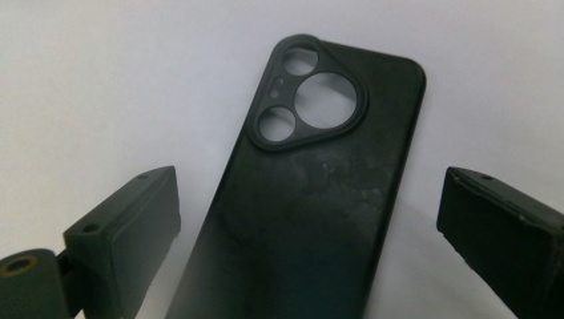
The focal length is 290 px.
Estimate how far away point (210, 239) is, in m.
0.131
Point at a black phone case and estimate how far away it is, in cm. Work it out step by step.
Location: (282, 262)
Opposite edges: (225, 170), (389, 217)
Size in pixels = √((389 − 225)² + (217 − 170)²) = 171 px
Real size ≈ 7.6 cm
Depth = focal length × real size ÷ size in pixels = 290 × 7.6 ÷ 171 = 12.9 cm
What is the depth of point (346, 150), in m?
0.131
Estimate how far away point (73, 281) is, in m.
0.059
